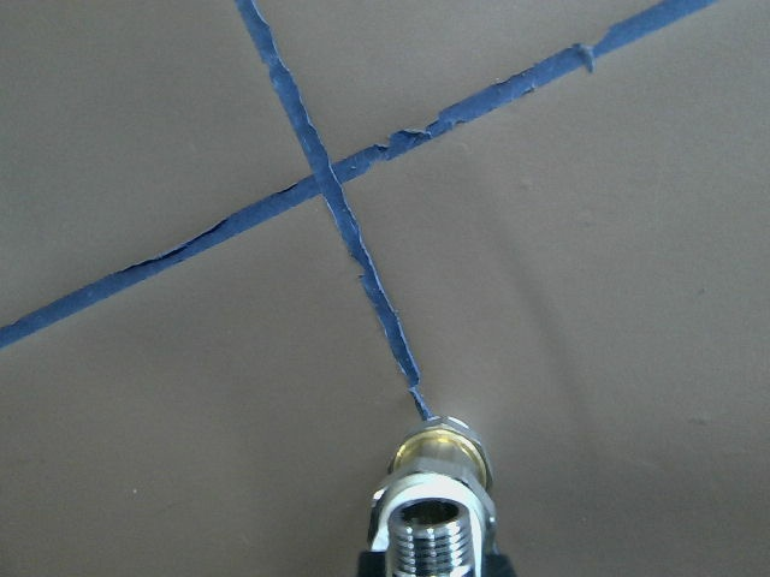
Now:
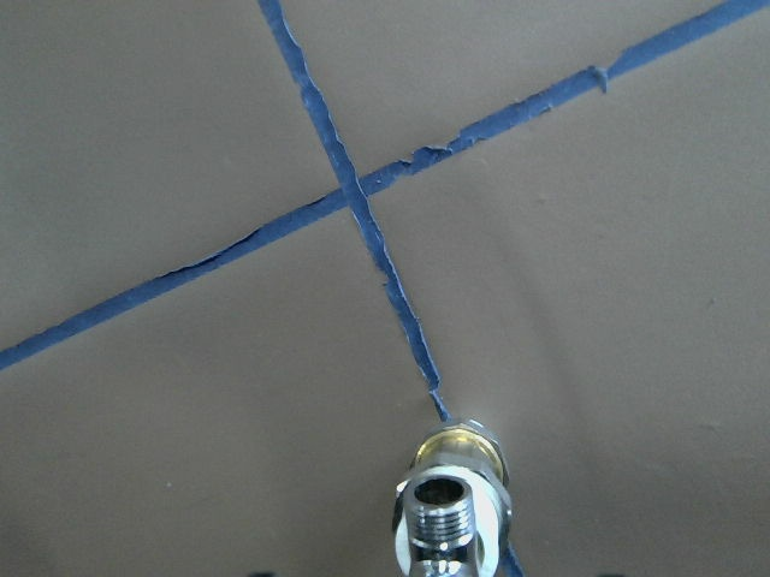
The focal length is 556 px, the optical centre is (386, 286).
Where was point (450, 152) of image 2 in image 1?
[429, 135]
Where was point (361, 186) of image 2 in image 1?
[335, 173]
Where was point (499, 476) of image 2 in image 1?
[482, 480]
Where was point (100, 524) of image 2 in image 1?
[63, 534]
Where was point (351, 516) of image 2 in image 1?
[329, 520]
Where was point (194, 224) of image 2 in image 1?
[157, 214]
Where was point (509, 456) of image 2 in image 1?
[492, 455]
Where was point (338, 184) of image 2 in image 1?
[310, 171]
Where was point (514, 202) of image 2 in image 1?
[496, 188]
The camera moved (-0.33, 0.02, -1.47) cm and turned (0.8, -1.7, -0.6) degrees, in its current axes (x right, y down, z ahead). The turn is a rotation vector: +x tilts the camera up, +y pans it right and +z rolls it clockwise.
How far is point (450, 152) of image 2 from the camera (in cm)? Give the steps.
Same point in image 1: (429, 135)
Lens distortion: small
Without the rotation = (429, 135) rotated by (-0.8, 1.7, 0.6) degrees = (447, 143)
Parallax in y = 143 − 152 = -9 px, too small to triangulate
Estimated depth ≈ 26.9 cm
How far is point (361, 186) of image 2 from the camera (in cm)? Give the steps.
Same point in image 1: (335, 173)
Lens distortion: small
Without the rotation = (335, 173) rotated by (-0.8, 1.7, 0.6) degrees = (353, 181)
Parallax in x = 353 − 361 = -8 px, too small to triangulate
Estimated depth ≈ 27.7 cm
